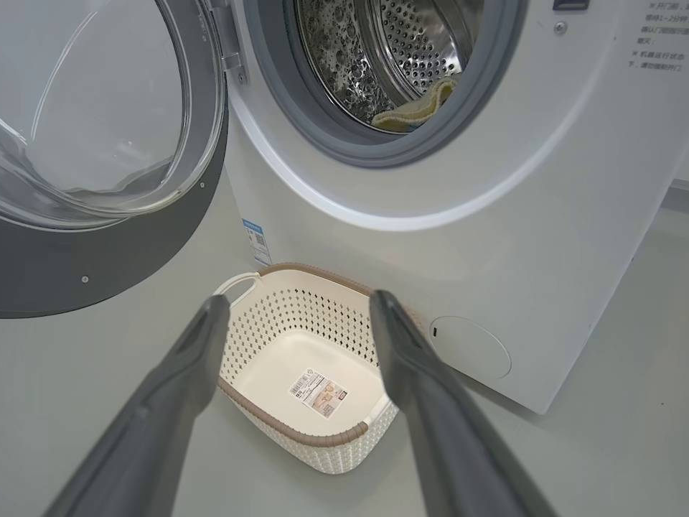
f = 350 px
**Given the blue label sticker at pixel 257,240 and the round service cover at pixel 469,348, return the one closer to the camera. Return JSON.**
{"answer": "round service cover"}

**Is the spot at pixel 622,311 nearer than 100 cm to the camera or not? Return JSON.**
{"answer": true}

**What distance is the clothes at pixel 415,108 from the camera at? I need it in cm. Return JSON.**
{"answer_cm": 58}

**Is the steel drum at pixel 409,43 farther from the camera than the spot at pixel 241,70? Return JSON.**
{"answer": true}

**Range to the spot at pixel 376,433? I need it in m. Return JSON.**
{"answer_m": 0.41}

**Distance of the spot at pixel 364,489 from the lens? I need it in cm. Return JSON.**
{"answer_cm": 44}

